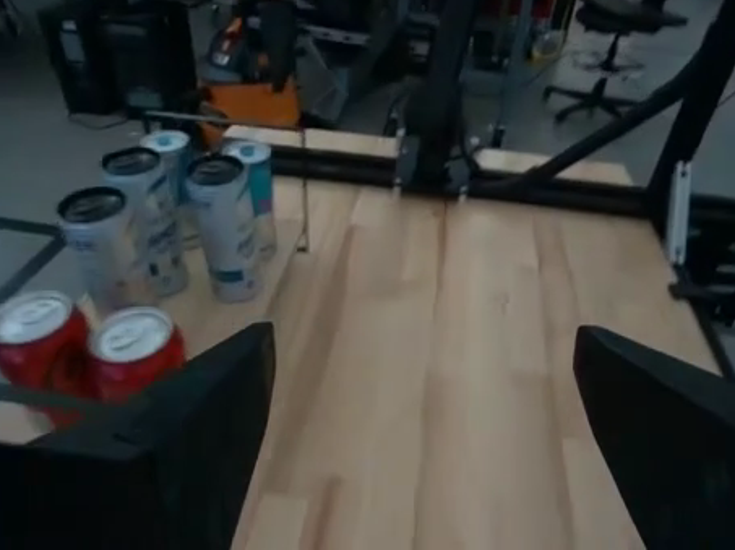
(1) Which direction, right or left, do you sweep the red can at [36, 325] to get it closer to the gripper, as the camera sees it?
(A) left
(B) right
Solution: B
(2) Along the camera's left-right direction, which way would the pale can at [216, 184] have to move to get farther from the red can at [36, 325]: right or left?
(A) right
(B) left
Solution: A
